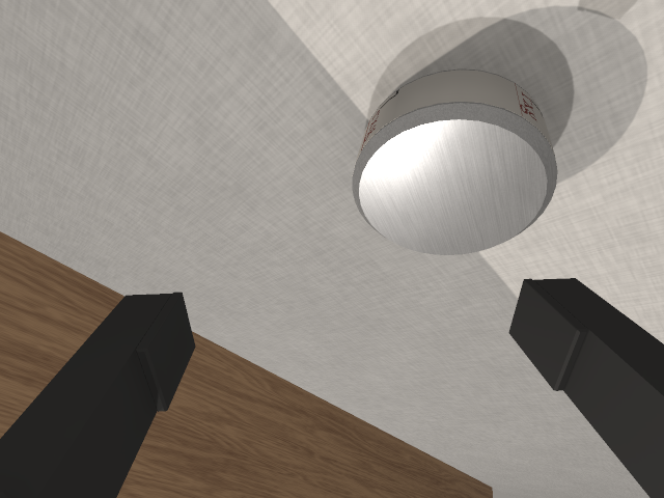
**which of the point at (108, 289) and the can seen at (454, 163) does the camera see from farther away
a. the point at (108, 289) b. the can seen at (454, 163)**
a

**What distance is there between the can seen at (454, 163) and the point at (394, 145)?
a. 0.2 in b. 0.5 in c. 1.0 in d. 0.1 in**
c

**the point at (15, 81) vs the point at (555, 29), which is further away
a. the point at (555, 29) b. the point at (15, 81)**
b

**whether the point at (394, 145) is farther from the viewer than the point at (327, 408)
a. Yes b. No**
b

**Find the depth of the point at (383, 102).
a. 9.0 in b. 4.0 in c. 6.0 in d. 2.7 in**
c

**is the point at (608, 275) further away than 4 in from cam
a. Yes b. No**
a

